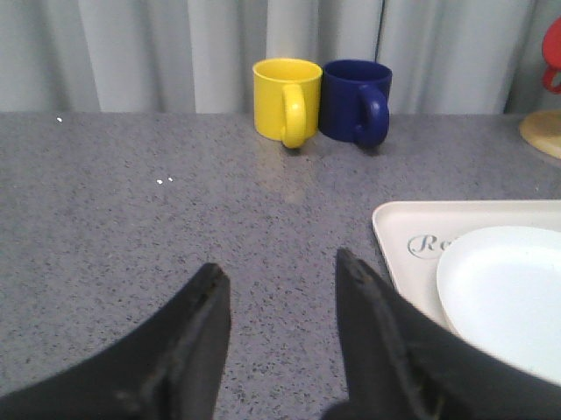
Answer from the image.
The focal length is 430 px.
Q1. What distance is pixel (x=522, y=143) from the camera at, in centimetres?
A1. 57.2 centimetres

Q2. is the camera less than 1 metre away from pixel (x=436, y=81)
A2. Yes

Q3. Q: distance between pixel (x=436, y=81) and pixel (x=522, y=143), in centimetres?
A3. 14.6 centimetres

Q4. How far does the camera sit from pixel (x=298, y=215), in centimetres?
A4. 43.1 centimetres

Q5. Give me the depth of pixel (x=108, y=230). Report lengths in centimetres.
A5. 40.6 centimetres

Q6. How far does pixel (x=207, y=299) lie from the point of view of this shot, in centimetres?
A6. 9.4 centimetres

